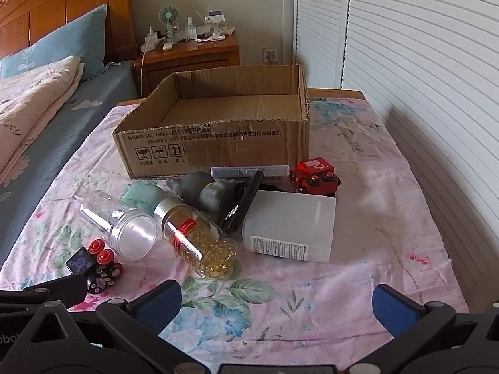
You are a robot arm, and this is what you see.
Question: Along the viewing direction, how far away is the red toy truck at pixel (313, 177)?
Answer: 33.0 centimetres.

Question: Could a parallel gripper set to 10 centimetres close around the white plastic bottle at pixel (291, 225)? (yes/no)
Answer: Yes.

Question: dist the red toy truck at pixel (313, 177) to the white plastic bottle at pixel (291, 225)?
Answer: 8.5 centimetres.

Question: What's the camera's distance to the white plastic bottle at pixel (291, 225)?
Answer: 26.8 centimetres.

